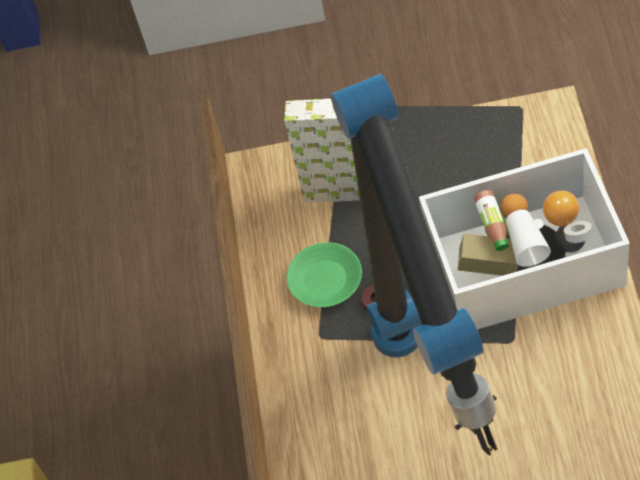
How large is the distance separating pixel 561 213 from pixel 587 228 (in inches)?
2.51

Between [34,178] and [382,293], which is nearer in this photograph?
[382,293]

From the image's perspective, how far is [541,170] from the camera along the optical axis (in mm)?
3400

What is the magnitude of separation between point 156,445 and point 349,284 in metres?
1.10

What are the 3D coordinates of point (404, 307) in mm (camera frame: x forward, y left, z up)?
(3249, -176, -141)

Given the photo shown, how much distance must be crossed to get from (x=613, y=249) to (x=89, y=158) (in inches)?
84.47

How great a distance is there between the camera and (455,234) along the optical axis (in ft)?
11.53

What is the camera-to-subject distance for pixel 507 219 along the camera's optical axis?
334.5 centimetres

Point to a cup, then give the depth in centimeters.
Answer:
[526, 239], 328.2 centimeters

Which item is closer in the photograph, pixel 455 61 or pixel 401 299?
pixel 401 299

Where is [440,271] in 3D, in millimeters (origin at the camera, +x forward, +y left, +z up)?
(2579, -199, -52)

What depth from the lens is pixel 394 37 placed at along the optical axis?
5012 millimetres

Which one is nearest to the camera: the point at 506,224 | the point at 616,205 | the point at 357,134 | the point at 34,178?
the point at 357,134

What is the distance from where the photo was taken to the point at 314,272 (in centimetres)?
350.7

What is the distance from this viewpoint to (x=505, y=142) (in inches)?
143.25

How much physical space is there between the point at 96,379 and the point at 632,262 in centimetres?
156.7

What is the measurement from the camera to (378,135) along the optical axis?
8.508 ft

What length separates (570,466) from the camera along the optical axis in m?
3.17
